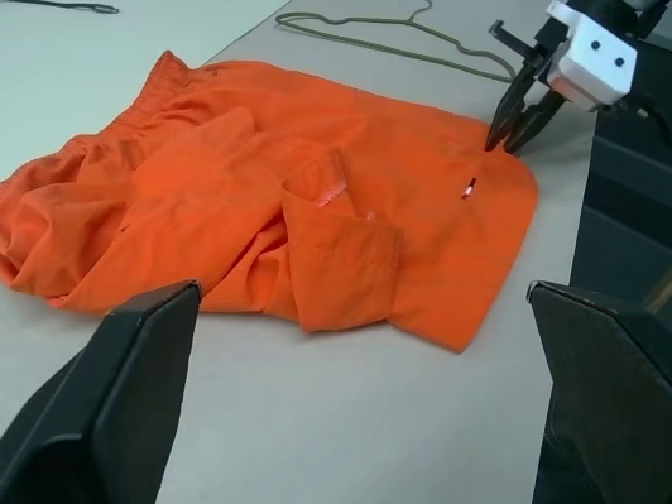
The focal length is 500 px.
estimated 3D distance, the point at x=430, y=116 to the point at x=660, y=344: 16 inches
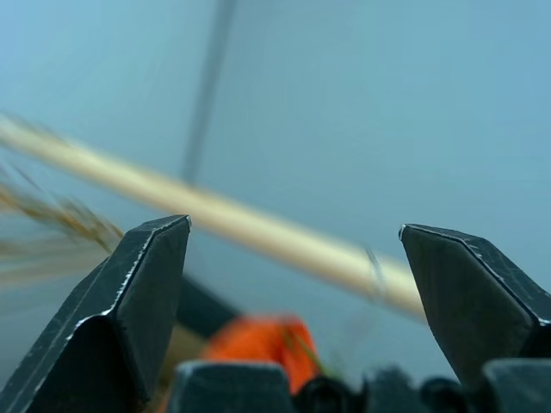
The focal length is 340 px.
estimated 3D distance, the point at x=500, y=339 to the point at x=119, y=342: 3 inches
